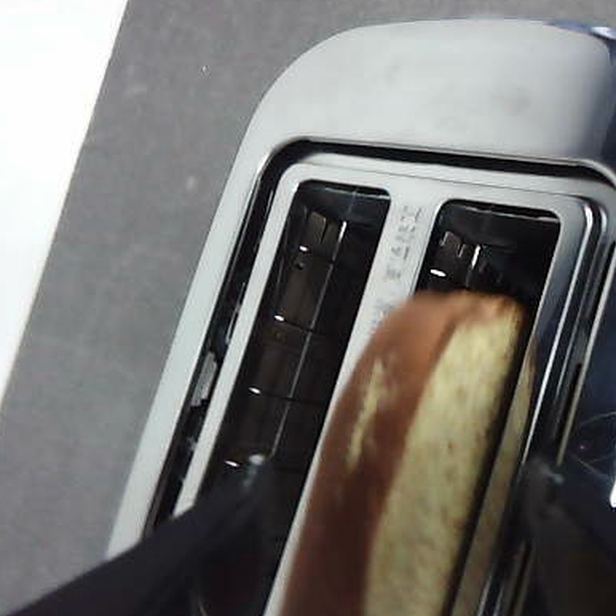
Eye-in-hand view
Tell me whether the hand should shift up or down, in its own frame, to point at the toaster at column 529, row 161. Up.
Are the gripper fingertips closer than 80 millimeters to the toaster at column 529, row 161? No.
